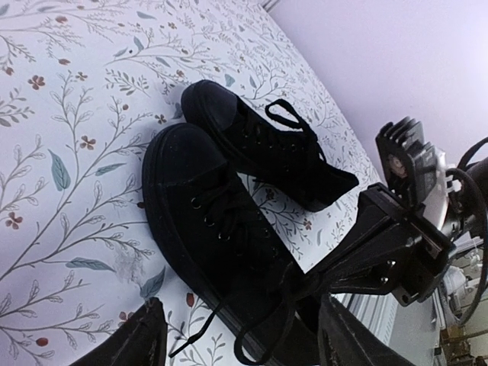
Give the vector from the gripper fingertips to the shoe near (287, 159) in centimeters, in the camera frame with x forward, y right, z down.
(19.0, 5.0, -7.4)

